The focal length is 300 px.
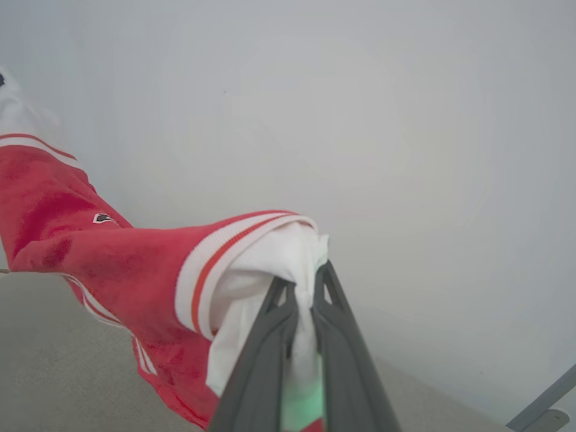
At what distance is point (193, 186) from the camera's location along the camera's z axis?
2.448ft

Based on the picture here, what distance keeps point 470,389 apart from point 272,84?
28.64 inches

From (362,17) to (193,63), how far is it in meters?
0.340

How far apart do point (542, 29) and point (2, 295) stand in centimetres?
91.7

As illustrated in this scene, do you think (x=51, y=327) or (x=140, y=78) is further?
(x=140, y=78)

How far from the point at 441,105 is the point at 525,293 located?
33.7 centimetres

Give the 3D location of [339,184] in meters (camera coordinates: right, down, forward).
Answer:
(0.096, -0.058, 0.549)

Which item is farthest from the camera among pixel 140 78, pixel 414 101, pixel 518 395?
pixel 140 78

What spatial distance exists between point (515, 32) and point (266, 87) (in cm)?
37.4

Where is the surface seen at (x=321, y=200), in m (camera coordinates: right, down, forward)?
(0.067, -0.031, 0.584)

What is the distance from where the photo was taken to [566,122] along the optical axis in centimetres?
35.9

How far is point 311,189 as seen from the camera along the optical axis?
58.6 centimetres

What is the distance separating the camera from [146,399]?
405 mm

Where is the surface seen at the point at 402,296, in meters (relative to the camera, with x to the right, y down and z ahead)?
(0.230, 0.161, 0.588)

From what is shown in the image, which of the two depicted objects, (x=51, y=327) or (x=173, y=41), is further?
(x=173, y=41)

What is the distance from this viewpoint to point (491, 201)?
43.8 cm

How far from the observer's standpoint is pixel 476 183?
43.8cm

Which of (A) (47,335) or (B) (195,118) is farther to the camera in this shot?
(B) (195,118)

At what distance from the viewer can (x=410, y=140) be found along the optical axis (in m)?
0.459

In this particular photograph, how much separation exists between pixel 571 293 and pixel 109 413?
0.689 metres

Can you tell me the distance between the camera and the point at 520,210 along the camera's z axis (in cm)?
42.5

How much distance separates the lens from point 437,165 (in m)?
0.455

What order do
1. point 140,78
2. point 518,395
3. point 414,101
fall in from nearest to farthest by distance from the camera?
1. point 414,101
2. point 518,395
3. point 140,78
